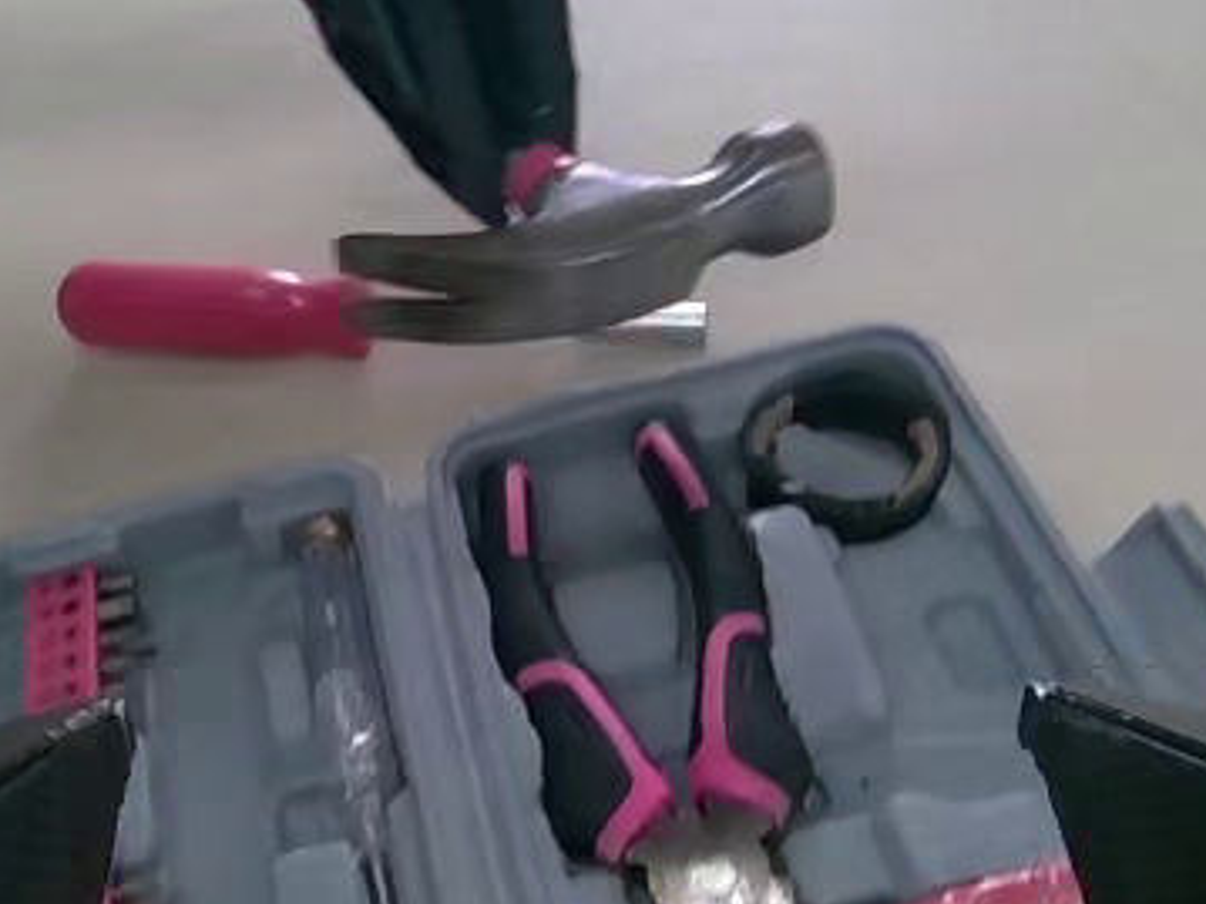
Input: In this image, is the black tape roll at x=875, y=404 narrower than 0.03 m? (yes/no)
Output: no
Input: From where this photo was taken, how far away is the black tape roll at x=875, y=404? Report lengths in meters.
Output: 0.292
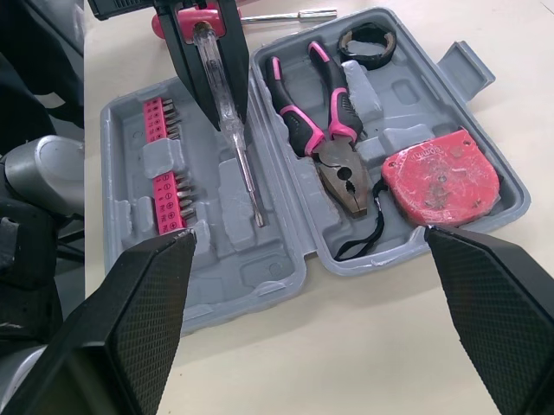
Input: From where this photo was taken, how far away is the black tape roll at x=370, y=32? Report lengths in meters.
Output: 0.267
